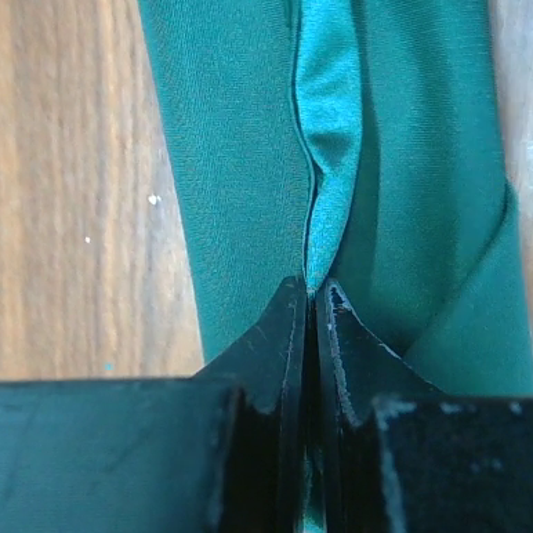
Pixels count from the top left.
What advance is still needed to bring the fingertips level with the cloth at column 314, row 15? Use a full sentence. Ignoring sideways offset, the cloth at column 314, row 15 is ahead of the fingertips along the gripper's pointing direction by 2.1 inches.
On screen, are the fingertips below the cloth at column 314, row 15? Yes.
